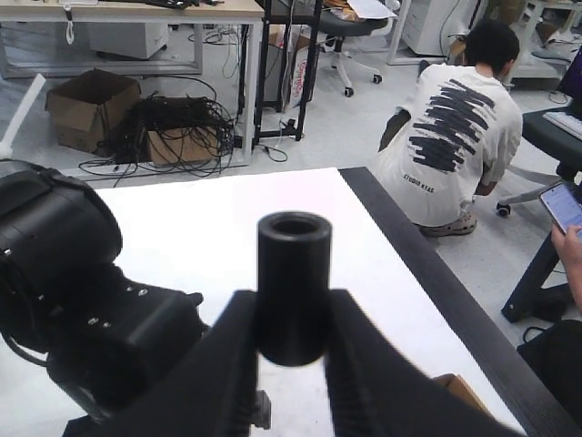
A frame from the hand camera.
Range to the upright black sleeve at (293, 287)?
A) 5.2 centimetres
B) 41.5 centimetres
C) 20.7 centimetres
D) 10.4 centimetres
-> D
How much is the width of the upright black sleeve at (293, 287)?
-> 1.7 centimetres
Please, the length of the upright black sleeve at (293, 287)?
A) 3.8 centimetres
B) 5.7 centimetres
C) 1.6 centimetres
D) 2.5 centimetres
-> A
